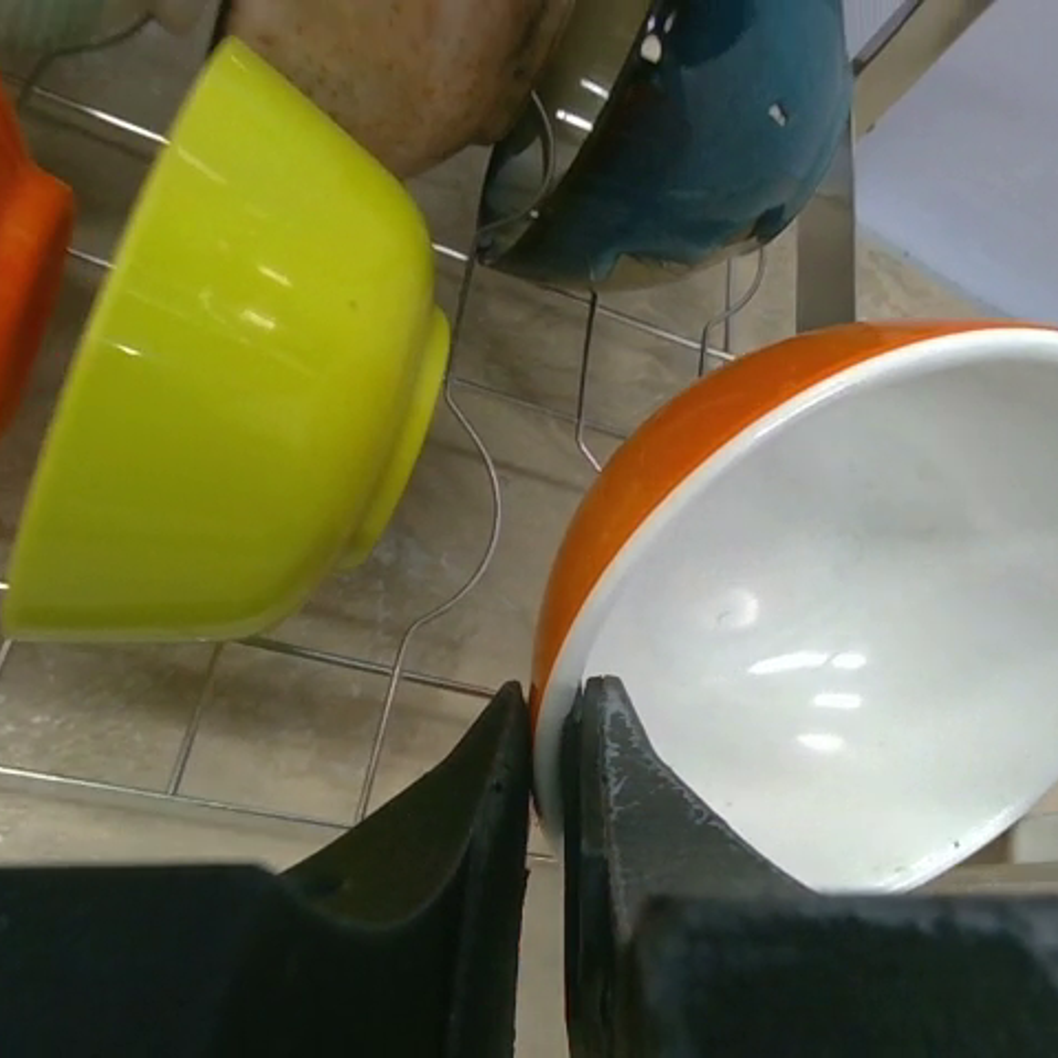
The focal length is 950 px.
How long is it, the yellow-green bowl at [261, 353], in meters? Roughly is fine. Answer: Somewhere around 0.09m.
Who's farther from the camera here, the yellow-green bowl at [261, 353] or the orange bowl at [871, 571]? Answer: The orange bowl is further.
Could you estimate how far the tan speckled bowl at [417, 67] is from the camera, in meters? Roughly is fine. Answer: I'd estimate 0.19m.
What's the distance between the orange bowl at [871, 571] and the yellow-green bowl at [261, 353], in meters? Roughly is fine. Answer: roughly 0.11m
